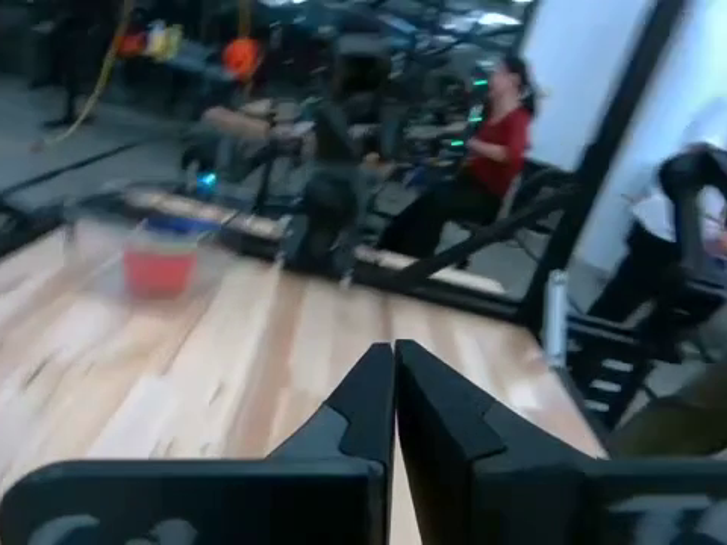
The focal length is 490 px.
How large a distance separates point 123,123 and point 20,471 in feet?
14.49

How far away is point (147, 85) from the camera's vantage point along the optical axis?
4059mm

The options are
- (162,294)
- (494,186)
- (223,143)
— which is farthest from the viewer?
(494,186)

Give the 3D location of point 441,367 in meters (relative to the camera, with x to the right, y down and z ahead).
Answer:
(0.014, 0.017, 0.091)

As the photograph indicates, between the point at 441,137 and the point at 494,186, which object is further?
the point at 494,186

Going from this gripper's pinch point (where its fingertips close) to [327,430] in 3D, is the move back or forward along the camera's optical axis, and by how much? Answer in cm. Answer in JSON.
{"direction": "back", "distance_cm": 4.4}

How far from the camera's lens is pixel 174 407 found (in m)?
0.43

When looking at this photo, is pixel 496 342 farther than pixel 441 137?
Yes

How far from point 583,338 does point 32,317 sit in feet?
2.60

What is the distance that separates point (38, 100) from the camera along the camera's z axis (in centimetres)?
421.4

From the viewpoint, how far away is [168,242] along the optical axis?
557mm

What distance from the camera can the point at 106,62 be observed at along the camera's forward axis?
3.68 m

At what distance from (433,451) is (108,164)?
12.657ft

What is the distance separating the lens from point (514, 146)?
7.312 ft

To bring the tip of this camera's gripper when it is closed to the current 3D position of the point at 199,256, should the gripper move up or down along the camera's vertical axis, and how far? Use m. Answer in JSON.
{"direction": "up", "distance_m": 0.040}

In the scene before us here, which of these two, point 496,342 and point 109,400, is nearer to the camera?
point 109,400

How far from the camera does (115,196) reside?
828mm

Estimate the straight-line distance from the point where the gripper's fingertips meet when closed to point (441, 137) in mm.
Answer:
470

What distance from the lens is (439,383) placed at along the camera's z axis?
0.08 m

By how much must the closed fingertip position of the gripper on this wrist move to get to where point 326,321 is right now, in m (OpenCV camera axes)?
(-0.057, 0.046, 0.545)

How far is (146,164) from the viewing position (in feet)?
11.71

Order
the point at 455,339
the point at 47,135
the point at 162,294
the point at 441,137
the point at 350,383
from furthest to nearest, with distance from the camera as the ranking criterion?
the point at 47,135 → the point at 455,339 → the point at 162,294 → the point at 441,137 → the point at 350,383

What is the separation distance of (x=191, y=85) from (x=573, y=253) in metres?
3.79

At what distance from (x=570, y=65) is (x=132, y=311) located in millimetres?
4000

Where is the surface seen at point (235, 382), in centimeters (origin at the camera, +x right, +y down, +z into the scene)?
(-12.9, 11.0, 48.6)

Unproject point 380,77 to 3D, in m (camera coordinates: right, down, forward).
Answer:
(0.017, -0.200, 0.506)

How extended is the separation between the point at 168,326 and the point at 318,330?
183 millimetres
